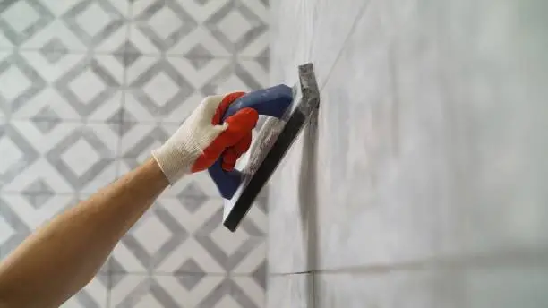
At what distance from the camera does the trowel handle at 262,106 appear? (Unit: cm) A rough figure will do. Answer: I'd say 99 cm.
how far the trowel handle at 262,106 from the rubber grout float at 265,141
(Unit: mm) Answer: 50 mm or so.
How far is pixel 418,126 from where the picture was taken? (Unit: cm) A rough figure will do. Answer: It's about 63 cm away.
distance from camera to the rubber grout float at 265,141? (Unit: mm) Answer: It's 1019 mm away.
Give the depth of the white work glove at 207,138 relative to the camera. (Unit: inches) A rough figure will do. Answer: Somewhere near 40 in.
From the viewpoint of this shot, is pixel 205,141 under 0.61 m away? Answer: no
